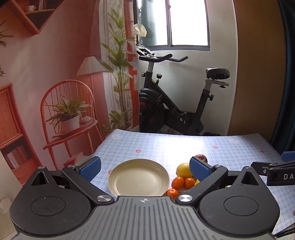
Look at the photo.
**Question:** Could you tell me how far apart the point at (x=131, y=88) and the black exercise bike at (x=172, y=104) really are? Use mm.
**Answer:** 409 mm.

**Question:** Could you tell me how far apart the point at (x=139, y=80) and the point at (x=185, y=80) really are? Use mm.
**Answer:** 504 mm.

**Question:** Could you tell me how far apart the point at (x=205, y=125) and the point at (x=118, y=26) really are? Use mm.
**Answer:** 1326 mm.

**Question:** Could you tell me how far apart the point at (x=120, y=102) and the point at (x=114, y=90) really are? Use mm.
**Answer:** 122 mm.

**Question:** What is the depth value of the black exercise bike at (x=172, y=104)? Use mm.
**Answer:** 1269 mm.

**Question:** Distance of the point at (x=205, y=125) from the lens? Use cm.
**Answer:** 144.6 cm.

